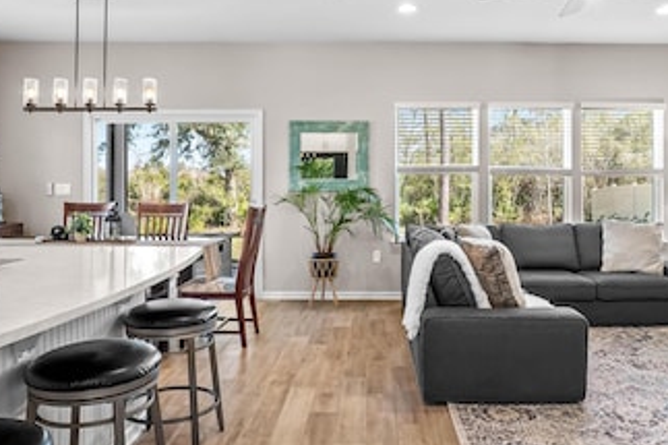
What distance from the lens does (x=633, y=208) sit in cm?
612

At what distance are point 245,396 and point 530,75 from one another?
438cm

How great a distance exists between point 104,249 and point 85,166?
154 inches

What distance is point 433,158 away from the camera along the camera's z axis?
627 centimetres

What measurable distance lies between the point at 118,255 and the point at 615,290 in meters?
3.85

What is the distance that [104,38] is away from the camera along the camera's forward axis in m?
5.91

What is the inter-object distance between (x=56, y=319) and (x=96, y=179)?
5.38 m

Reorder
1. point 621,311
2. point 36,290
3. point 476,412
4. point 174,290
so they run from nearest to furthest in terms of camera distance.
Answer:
point 36,290 < point 476,412 < point 174,290 < point 621,311

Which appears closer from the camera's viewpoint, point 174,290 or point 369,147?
point 174,290

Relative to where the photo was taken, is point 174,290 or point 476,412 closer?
point 476,412

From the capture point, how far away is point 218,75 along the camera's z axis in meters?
6.40

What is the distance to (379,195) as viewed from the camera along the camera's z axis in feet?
20.6

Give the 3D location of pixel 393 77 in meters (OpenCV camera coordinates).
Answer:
(0.64, -1.50, 6.20)

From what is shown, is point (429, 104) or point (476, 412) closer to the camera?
point (476, 412)

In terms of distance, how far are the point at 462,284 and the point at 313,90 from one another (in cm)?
351

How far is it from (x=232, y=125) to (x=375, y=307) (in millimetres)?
2399

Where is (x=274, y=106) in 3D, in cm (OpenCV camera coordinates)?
(-59, -120, 635)

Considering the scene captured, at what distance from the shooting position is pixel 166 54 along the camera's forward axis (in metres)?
6.44

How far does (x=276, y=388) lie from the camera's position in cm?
369

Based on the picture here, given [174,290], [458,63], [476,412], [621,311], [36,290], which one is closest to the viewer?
[36,290]

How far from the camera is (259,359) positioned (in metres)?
4.29

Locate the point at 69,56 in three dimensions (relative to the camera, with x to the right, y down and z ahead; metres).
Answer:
(-2.67, -1.71, 6.51)

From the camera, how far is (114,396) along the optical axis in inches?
74.2
